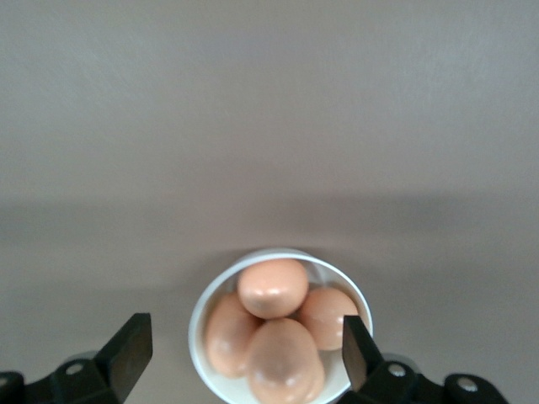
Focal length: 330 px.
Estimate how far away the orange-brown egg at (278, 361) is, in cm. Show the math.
Real size ≈ 4.0 cm
Edge pixels: (249, 357), (315, 366)
Size in pixels = √((315 - 249)² + (366 - 357)²) = 67 px
Distance = focal length × real size / size in pixels = 330 × 4.0 / 67 = 19.7 cm
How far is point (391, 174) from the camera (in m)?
0.240
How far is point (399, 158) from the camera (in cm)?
23.8
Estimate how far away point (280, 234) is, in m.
0.245
